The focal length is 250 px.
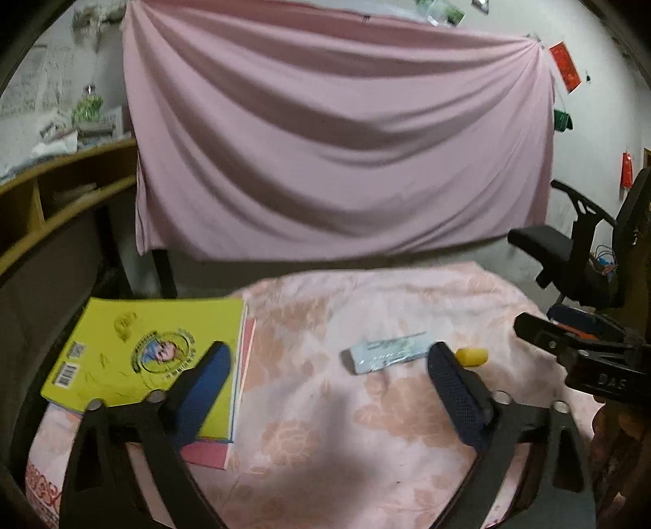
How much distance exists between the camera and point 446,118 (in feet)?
2.366

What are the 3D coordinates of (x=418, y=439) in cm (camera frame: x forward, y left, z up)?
(12.5, -5.8, -10.4)

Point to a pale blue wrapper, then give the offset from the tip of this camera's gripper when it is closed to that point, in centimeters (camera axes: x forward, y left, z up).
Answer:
(389, 356), offset (4.6, -4.7, -2.7)

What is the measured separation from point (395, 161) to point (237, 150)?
0.546 meters

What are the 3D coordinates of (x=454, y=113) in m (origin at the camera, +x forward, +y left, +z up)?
(0.714, -0.486, 0.612)

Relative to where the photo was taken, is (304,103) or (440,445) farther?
(304,103)

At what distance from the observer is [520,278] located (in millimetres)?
1259

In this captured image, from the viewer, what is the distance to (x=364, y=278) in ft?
0.805

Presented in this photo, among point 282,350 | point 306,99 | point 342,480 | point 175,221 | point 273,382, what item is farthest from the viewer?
point 175,221

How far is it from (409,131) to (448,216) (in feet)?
1.248

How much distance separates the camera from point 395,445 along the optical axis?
123mm

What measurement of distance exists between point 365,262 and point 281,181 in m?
0.500

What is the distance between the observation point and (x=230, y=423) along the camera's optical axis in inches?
4.93

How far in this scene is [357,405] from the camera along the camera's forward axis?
14.8 centimetres

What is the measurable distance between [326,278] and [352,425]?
145 millimetres

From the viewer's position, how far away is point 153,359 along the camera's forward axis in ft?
0.508

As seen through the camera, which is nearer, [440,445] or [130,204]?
[440,445]

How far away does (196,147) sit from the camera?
0.657m

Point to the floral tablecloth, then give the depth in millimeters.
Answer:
[326, 427], 133 millimeters
